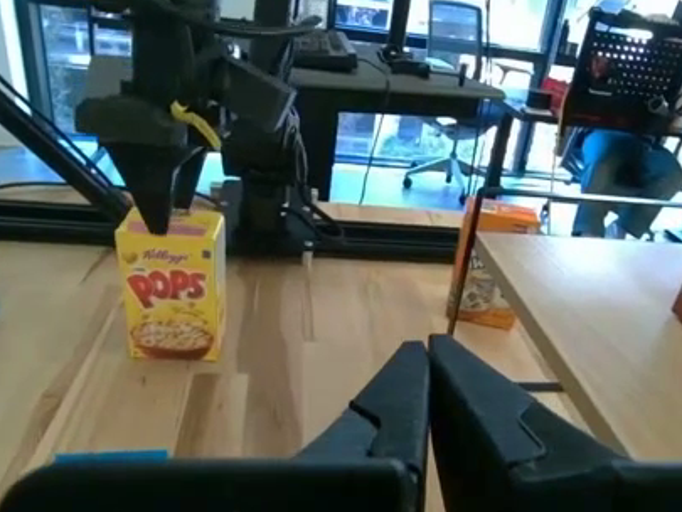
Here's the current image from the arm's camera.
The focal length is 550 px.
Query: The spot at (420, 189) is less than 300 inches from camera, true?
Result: Yep
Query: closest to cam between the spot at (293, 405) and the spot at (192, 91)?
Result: The spot at (192, 91) is nearer the lens.
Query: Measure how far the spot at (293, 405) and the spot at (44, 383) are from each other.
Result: Estimated: 7.5 inches.
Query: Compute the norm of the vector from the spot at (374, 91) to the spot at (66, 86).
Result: About 125.2 inches, straight-line.
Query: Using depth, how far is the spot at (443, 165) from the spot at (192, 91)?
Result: Somewhere around 128.1 inches.
